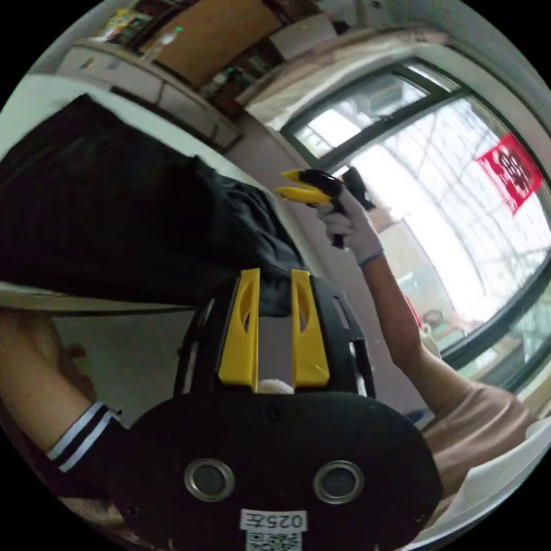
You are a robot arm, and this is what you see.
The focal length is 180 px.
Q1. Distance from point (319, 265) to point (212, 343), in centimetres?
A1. 79

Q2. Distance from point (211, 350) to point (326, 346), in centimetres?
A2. 5

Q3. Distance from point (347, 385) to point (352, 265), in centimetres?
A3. 77

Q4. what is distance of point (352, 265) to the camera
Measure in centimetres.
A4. 75

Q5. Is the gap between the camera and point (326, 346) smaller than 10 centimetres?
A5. yes

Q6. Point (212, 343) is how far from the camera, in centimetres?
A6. 7

